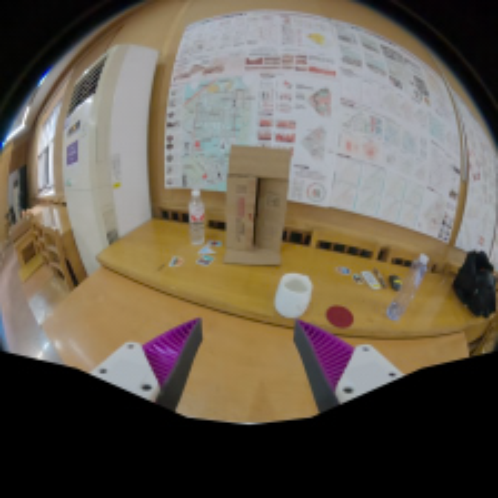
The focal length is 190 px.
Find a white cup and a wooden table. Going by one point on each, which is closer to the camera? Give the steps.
White cup: pixel (294, 294), depth ≈ 44.4 cm
Wooden table: pixel (234, 334), depth ≈ 49.3 cm
Compare the depths: 44.4 < 49.3
Answer: white cup
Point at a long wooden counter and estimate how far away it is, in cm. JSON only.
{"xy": [245, 290], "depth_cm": 58.8}
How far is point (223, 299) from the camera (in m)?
0.548
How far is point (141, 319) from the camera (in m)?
0.493
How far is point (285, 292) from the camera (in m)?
0.457
